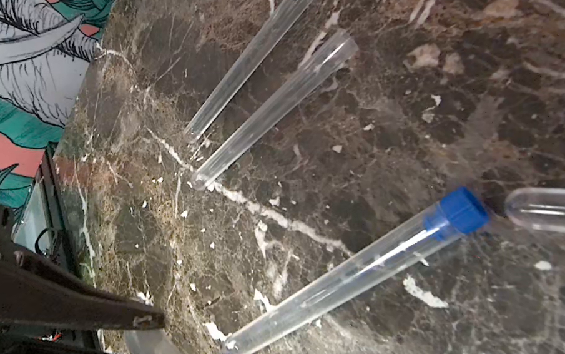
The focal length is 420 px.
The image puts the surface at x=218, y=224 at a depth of 11.9 inches.
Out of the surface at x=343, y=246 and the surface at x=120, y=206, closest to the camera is the surface at x=343, y=246.
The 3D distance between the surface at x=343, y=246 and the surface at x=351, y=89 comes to 3.1 inches.
